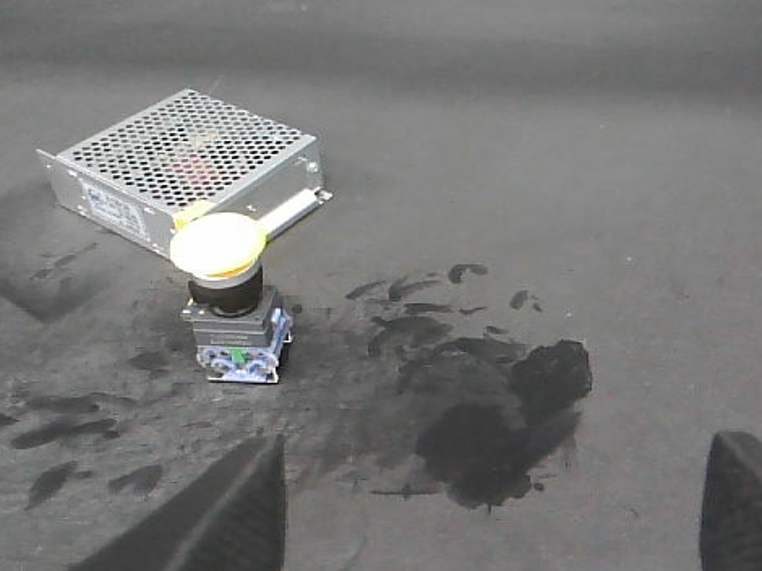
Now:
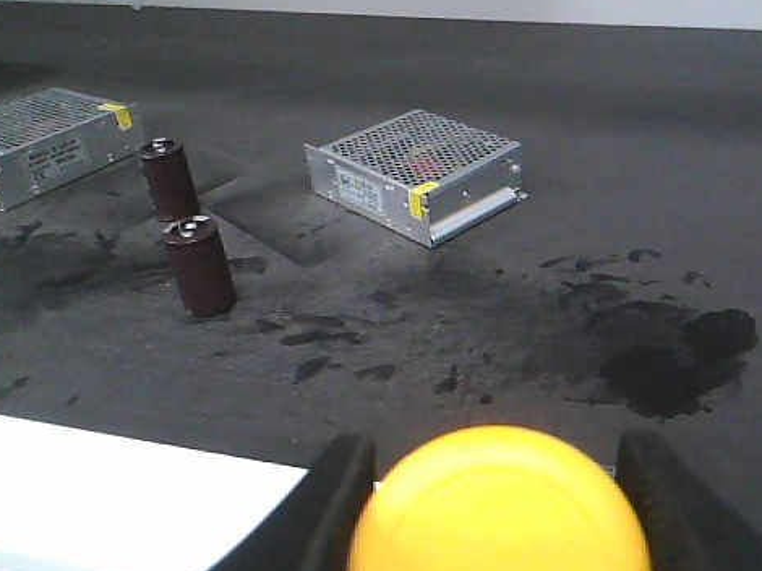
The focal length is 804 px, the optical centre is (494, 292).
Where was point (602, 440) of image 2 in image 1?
[417, 550]
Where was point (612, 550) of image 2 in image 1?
moved
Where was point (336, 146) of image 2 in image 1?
[78, 152]
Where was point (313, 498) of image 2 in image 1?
on the gripper
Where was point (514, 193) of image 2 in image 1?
[315, 195]
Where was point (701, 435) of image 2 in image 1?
[532, 526]
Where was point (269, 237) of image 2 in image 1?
out of view
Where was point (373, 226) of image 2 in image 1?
[138, 251]
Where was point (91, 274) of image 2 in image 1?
out of view
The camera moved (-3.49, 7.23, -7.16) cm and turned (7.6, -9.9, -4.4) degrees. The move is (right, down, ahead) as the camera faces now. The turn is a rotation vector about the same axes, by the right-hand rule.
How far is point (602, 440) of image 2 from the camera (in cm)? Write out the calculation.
Same point in image 1: (417, 550)
Lens distortion: small
Without the rotation = (417, 550) rotated by (-7.6, 9.9, 4.4) degrees = (531, 671)
Disparity in y = 671 - 440 = 231 px
Pixels from centre = 671 - 292 = 379 px
Depth = (focal length × move down - pixels from centre × move ahead) / disparity = (804 × 7.23 - 379 × (-7.16)) / 231 = (5812.92 - (-2713.64)) / 231 = 8526.56 / 231 = 36.9 cm
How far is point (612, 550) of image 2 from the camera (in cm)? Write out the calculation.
Same point in image 1: it moved, so can't triangulate
Estimated depth ≈ 9.4 cm
